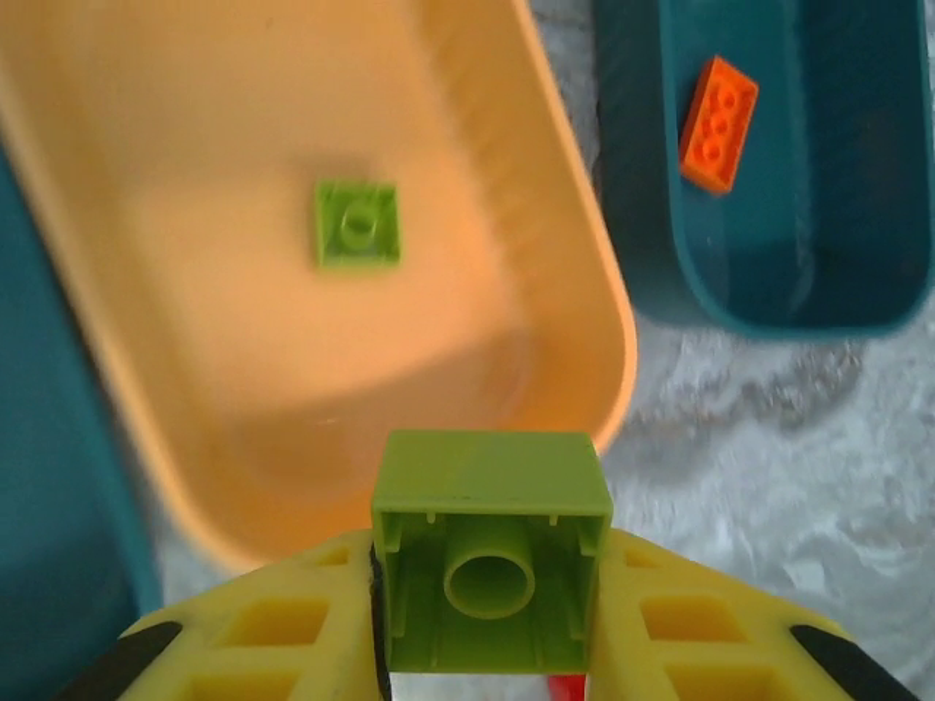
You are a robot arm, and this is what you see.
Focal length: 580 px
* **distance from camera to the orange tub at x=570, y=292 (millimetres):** 228
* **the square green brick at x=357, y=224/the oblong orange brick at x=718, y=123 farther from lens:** oblong orange brick
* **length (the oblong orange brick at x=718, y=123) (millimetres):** 70
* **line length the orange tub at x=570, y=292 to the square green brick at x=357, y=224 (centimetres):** 8.9
